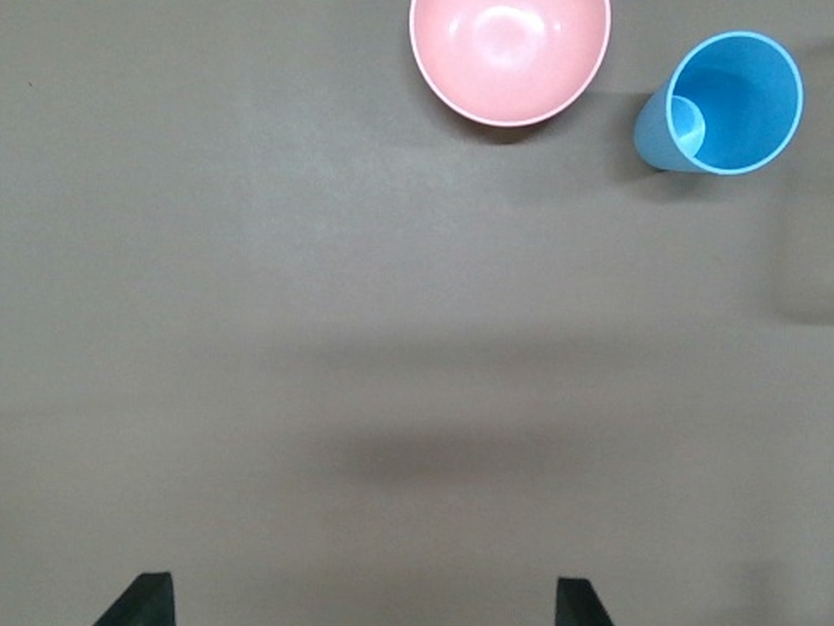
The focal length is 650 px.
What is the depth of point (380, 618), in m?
0.57
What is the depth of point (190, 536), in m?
0.56
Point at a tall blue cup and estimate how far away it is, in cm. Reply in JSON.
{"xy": [724, 116], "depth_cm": 46.5}
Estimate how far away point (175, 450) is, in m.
0.54
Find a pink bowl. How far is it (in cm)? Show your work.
Pixel: (507, 24)
Endpoints: (411, 37), (608, 37)
Size in the image = 608 - 411 = 197 px
Physical size ~ 13.3 cm
Depth = focal length * physical size / size in the image = 650 * 13.3 / 197 = 43.9 cm
